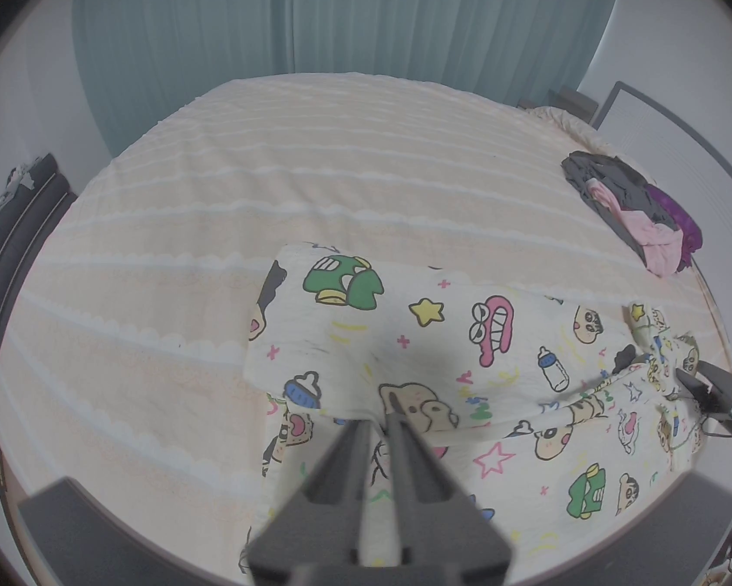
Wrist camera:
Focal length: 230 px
Along the viewing direction, how far away is pixel (203, 399)? Tell me briefly.

Estimated at 123 millimeters.

Quick one: pixel (501, 455) or pixel (453, 110), which is farther out from the camera? Tell me briefly.

Pixel (453, 110) is deeper.

Is pixel (424, 135) out past 200 millimeters from the camera? Yes or no?

yes

Pixel (210, 147): more than 500 millimeters from the lens or not? Yes or no?

no

